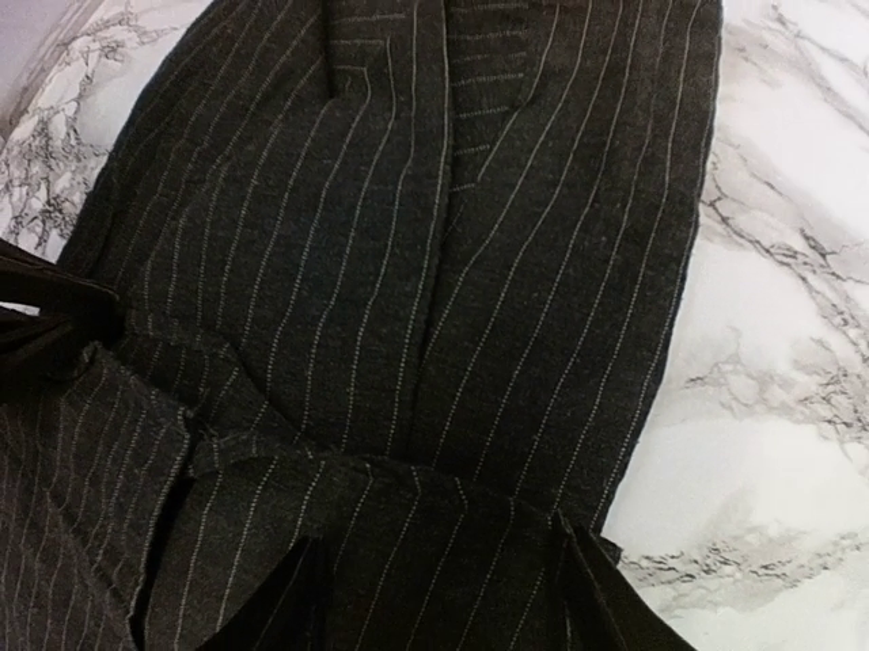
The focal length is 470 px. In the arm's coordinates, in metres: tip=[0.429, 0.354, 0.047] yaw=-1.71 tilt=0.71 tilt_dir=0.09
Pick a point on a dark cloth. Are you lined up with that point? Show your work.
Dark cloth: at (387, 229)
Spot straight below the gripper: (432, 553)
Gap right in the picture ≈ -0.013 m
Gap up in the picture ≈ 0.082 m
Picture right, in the arm's axes = (cos(yaw), sin(yaw)) = (cos(-1.71), sin(-1.71)) = (-0.139, -0.990)
Picture up, in the arm's axes = (-sin(yaw), cos(yaw)) = (0.990, -0.139)
Move = gap right · picture right + gap up · picture up = -0.013 · (-0.139, -0.990) + 0.082 · (0.990, -0.139) = (0.083, 0.001) m
Target = tip + move = (0.429, 0.354) + (0.083, 0.001) = (0.512, 0.355) m
Length of the move = √(0.083² + 0.001²) = 0.083 m
Lined up (within 0.02 m)? 0.083 ≥ 0.02, so no
